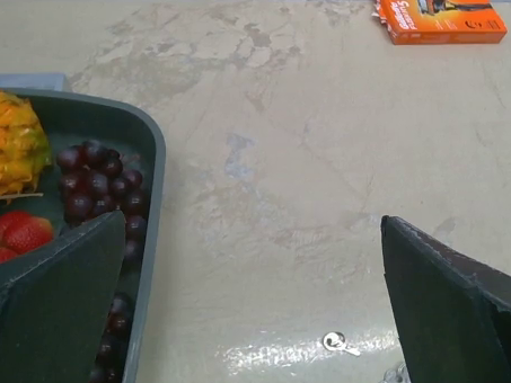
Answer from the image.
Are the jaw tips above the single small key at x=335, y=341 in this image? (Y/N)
Y

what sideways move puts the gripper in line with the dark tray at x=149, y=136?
11.1 centimeters to the left

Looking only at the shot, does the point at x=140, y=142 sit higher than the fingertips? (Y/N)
Y

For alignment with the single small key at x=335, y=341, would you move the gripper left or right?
right

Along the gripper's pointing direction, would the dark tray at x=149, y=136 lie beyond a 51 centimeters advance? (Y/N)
N

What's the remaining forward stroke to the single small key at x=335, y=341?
5.2 centimeters

